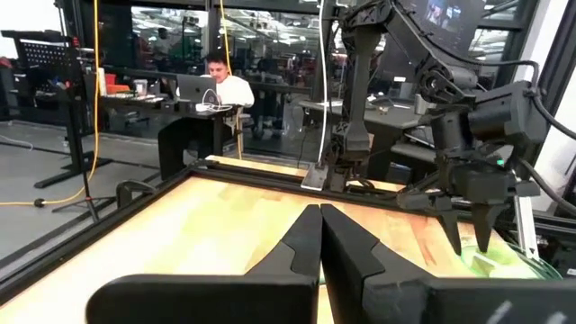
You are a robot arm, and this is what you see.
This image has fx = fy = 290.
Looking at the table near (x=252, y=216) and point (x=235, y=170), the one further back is point (x=235, y=170).
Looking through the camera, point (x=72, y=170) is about 2.57 m away.
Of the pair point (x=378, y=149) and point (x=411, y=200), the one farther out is point (x=378, y=149).
